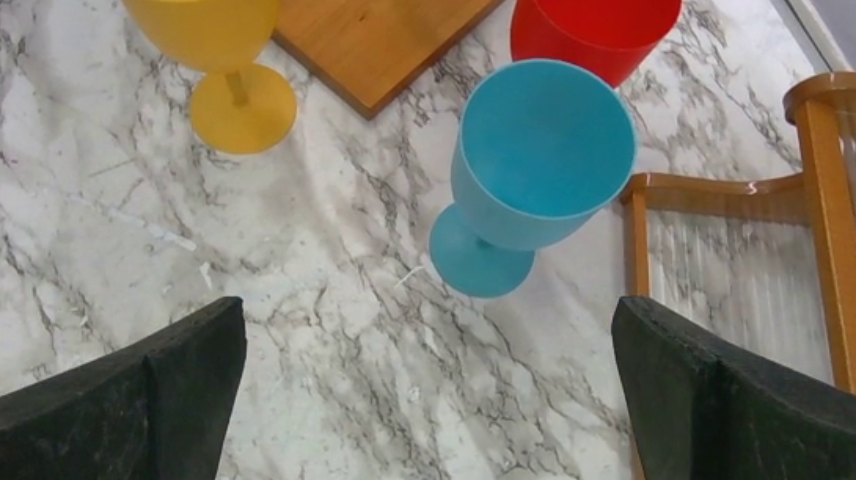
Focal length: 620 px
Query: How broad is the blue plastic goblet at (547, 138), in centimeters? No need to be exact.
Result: 7
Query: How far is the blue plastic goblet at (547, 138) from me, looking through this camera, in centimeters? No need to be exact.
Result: 33
